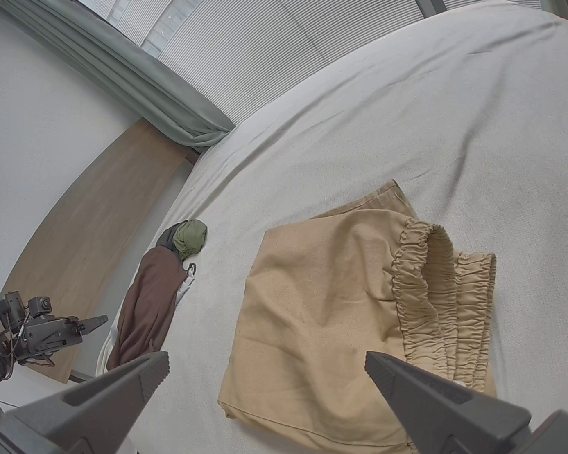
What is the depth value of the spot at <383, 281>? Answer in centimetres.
Roughly 16.7 centimetres from the viewpoint.
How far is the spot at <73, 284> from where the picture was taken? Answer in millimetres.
600 millimetres or so.
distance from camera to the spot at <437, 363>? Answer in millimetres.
Estimated at 117 millimetres.
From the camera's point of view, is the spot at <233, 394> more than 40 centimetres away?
no
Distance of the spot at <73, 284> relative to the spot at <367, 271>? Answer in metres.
Around 1.032 metres, point to point.
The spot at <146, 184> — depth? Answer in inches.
40.2 inches from the camera.
